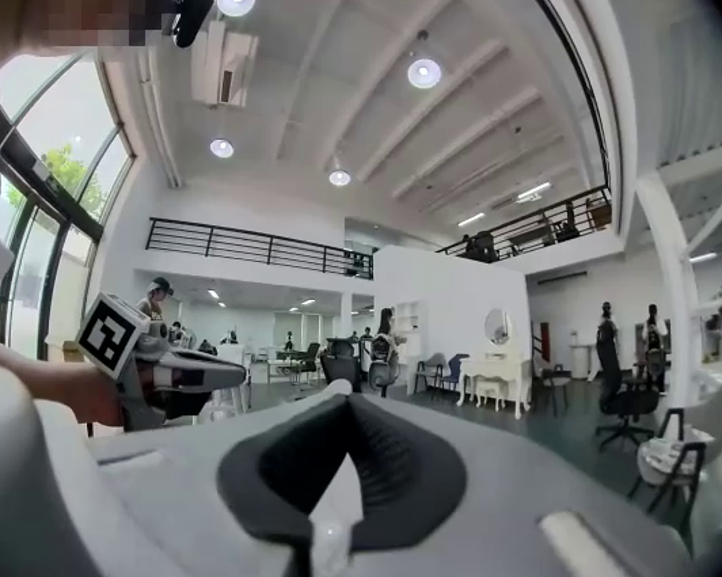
**Question:** Depth reading at the spot at (443, 112) in meters? No need to be exact. Just the number.
**Answer:** 4.1

**Question:** From the camera, how far is the spot at (282, 118) in meters? No need to be exact. Just the number.
**Answer:** 3.9

**Question:** How much more remote from the camera is the spot at (312, 231) than the spot at (485, 357) in meters? No need to be exact. Just the number.
**Answer:** 2.6

**Question:** Which object has the greater depth, the spot at (265, 406) or the spot at (254, 246)?
**Answer:** spot at (254, 246)

**Question:** From where this photo was taken, how far away is the spot at (204, 200) in meters? No need to be exact. Just the number.
**Answer:** 4.2

**Question:** If I drew a straight line from the spot at (312, 231) to the spot at (204, 200), how long would it be in meters? No need to be exact. Just the number.
**Answer:** 3.1

